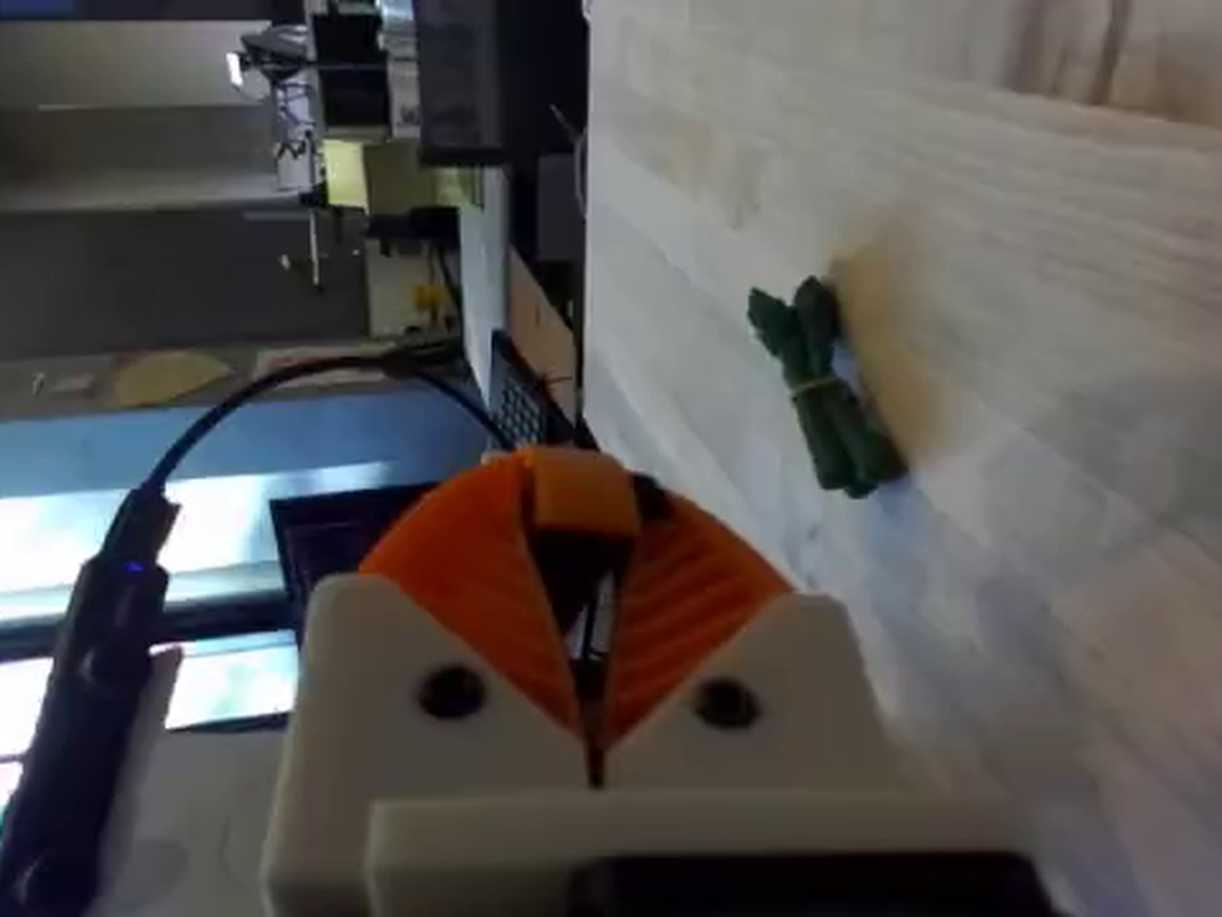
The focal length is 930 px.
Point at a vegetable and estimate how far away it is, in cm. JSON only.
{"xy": [831, 396], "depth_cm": 36.3}
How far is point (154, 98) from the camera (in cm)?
499.6
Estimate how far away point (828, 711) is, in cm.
14.3
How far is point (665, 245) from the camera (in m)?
0.60
